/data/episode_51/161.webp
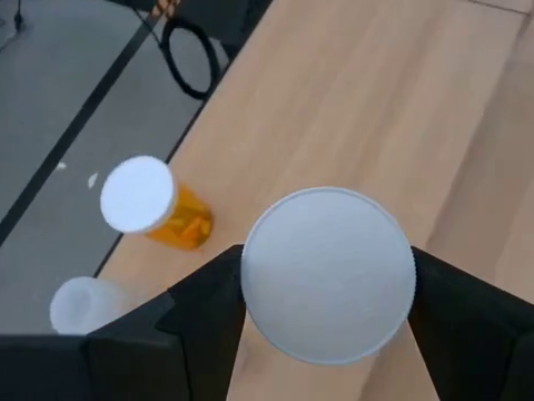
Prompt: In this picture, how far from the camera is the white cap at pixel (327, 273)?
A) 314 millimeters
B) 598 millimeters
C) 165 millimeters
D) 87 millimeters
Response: D)

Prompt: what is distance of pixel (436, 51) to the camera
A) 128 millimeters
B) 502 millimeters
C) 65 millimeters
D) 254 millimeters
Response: D)

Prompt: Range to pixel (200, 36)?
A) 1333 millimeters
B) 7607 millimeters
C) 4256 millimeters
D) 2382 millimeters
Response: A)

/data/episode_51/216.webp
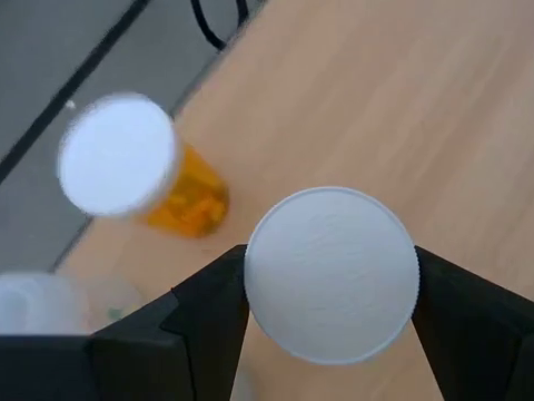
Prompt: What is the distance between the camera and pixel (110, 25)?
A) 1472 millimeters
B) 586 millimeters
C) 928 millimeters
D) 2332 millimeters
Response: A)

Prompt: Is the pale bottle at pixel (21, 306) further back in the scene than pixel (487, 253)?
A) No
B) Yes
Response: A)

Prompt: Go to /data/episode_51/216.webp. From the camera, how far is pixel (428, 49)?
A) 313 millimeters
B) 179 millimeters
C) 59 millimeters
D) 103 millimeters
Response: B)

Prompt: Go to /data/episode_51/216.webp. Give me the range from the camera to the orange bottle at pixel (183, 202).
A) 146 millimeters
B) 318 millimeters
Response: A)

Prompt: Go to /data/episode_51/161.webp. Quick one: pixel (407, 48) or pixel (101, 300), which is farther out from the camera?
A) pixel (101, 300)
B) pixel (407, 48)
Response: B)

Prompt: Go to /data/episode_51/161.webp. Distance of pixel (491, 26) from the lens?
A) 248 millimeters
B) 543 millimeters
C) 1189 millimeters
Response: A)

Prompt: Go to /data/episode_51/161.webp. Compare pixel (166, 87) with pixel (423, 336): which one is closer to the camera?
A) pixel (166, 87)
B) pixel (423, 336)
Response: B)

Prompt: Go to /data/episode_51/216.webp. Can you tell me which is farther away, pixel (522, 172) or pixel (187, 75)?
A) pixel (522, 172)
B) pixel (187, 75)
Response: B)

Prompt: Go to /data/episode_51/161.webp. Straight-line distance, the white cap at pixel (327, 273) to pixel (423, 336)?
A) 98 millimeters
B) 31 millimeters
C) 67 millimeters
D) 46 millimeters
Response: B)

